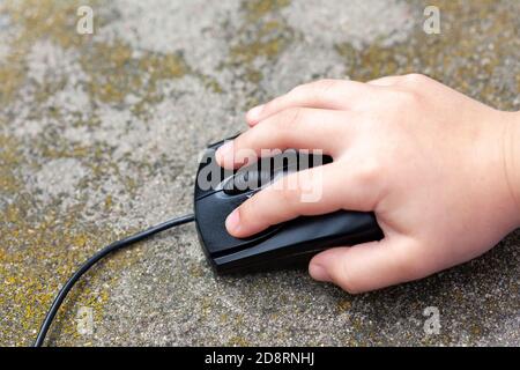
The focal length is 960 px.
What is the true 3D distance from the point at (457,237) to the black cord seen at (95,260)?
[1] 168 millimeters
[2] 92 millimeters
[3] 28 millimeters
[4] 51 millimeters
[1]

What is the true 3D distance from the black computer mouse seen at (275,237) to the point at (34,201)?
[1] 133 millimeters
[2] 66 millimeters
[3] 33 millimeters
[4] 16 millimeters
[1]

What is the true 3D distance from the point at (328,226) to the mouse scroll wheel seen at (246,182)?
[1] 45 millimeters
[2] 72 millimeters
[1]

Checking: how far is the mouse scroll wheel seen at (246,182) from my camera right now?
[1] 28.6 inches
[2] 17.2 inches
[2]

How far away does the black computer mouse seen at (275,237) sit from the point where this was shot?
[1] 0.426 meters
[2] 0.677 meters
[1]

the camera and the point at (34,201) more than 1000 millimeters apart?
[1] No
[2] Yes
[1]

